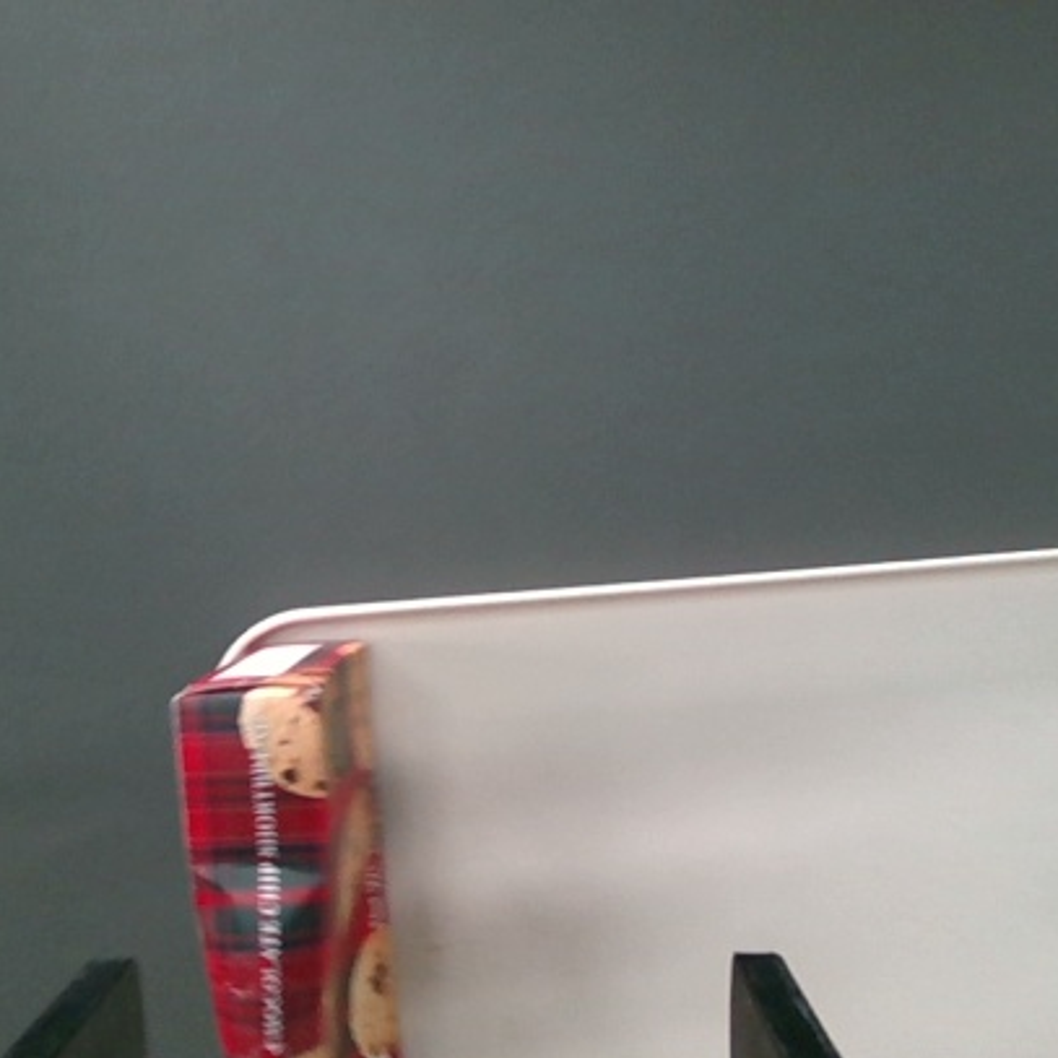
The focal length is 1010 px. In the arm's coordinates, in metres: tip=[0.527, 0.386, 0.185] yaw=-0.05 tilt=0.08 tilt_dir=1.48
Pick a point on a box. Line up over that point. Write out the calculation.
Box: at (289, 937)
Going straight down, the gripper lands at: (461, 758)
Gap right in the picture ≈ -0.031 m
Gap up in the picture ≈ -0.012 m
Picture right, in the arm's axes = (cos(yaw), sin(yaw)) = (cos(-0.05), sin(-0.05)) = (0.999, -0.050)
Picture up, in the arm's axes = (-sin(yaw), cos(yaw)) = (0.050, 0.999)
Move = gap right × picture right + gap up × picture up = -0.031 × (0.999, -0.050) + (-0.012) × (0.050, 0.999) = (-0.032, -0.010) m
New position = tip + move = (0.527, 0.386) + (-0.032, -0.010) = (0.495, 0.376) m
Distance to move = √((-0.032)² + (-0.010)²) = 0.034 m
Lined up to begin with (within 0.02 m)? 0.034 ≥ 0.02, so no
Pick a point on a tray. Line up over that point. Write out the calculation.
Tray: at (809, 859)
Going straight down, the gripper lands at: (461, 758)
Gap right in the picture ≈ 0.113 m
Gap up in the picture ≈ -0.035 m
Picture right, in the arm's axes = (cos(yaw), sin(yaw)) = (cos(-0.05), sin(-0.05)) = (0.999, -0.050)
Picture up, in the arm's axes = (-sin(yaw), cos(yaw)) = (0.050, 0.999)
Move = gap right × picture right + gap up × picture up = 0.113 × (0.999, -0.050) + (-0.035) × (0.050, 0.999) = (0.111, -0.041) m
New position = tip + move = (0.527, 0.386) + (0.111, -0.041) = (0.638, 0.345) m
Distance to move = √(0.111² + (-0.041)²) = 0.118 m
Lined up to begin with (within 0.02 m)? 0.118 ≥ 0.02, so no
